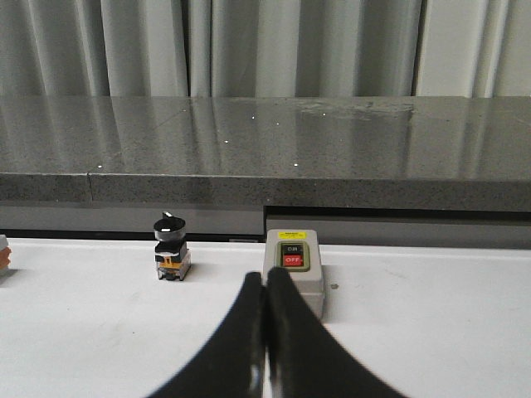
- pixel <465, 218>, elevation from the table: 4 cm
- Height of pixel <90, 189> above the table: 8 cm
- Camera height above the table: 27 cm
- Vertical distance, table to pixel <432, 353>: 0 cm
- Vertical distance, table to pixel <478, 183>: 9 cm
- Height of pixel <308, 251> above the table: 5 cm
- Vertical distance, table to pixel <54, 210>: 4 cm
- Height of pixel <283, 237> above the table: 5 cm
